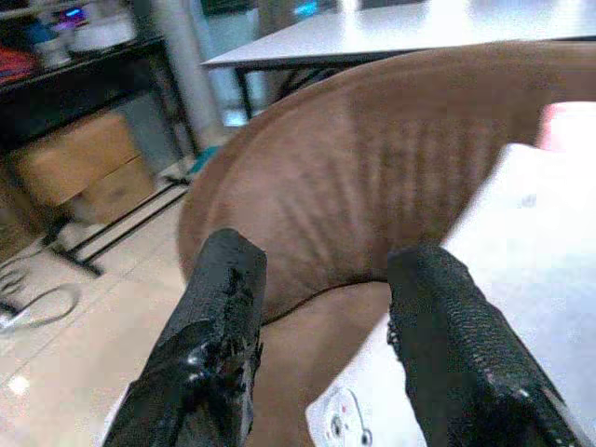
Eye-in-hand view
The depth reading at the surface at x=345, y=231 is 600 millimetres.
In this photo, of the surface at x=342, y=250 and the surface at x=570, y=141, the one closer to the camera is the surface at x=570, y=141.
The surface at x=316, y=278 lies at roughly 610 millimetres from the camera.
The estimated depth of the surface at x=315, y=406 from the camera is 382 millimetres.
